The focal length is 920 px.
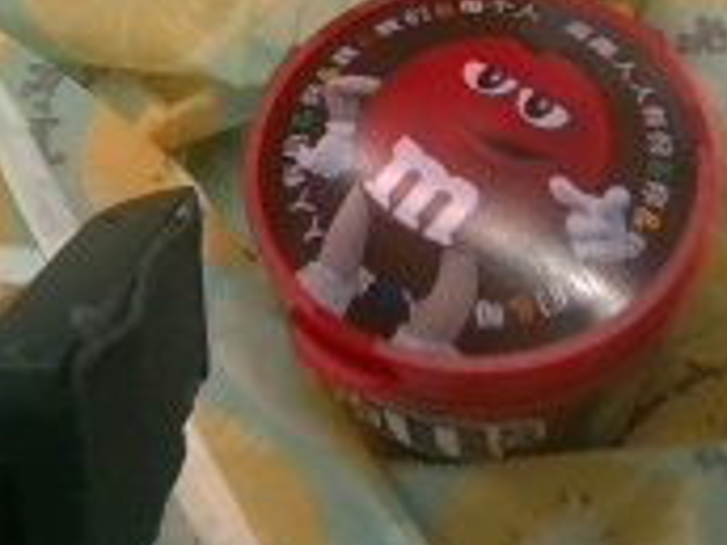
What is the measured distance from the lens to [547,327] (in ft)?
0.37

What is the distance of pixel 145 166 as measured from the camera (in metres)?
0.16

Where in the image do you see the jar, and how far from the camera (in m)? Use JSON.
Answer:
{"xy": [479, 209], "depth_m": 0.119}

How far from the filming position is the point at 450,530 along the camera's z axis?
0.14m

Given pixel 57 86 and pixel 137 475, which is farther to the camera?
pixel 57 86

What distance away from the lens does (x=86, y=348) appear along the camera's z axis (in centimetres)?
7.1

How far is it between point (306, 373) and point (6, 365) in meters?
0.09

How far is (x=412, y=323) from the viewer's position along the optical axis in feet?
0.38

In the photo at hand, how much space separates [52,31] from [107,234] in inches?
4.66

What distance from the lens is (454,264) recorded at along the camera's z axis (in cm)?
11.7

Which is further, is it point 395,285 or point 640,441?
point 640,441

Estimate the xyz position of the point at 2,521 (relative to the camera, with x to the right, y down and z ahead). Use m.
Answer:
(-0.026, 0.018, 0.070)

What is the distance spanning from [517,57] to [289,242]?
0.138ft

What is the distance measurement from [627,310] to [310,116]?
51 millimetres

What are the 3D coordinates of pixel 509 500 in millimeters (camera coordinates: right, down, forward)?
(23, 35, 143)

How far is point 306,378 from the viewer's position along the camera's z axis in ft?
0.50

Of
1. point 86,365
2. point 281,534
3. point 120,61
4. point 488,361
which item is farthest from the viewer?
point 120,61

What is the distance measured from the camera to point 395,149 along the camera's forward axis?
124 millimetres
